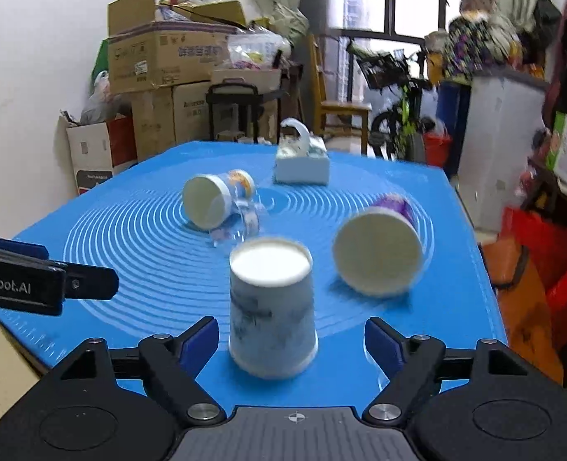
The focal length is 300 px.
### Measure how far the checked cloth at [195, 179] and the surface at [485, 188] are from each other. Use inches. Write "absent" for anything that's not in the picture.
absent

### State how much farther from the camera the surface at [399, 179] is than the purple cup at [379, 245]. Use inches. Write "absent" for anything that's not in the picture.
12.0

### The surface at [257, 195] — depth? Use inches.
18.8

### Taking depth into account, what's the distance between the blue mat at [140, 233] and the surface at [231, 5]? Use inches. Write "absent" for anything that's not in the picture.
46.3

